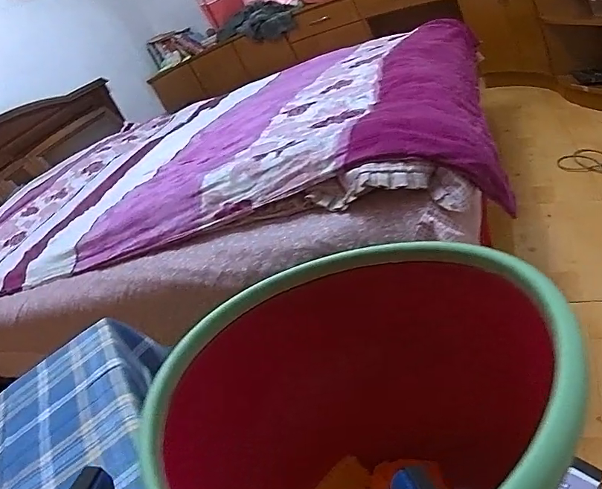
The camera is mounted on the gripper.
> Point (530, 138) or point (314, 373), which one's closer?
point (314, 373)
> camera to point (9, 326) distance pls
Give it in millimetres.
1115
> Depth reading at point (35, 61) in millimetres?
2436
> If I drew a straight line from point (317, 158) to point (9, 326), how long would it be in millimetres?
1018
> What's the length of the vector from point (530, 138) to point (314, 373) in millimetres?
1850
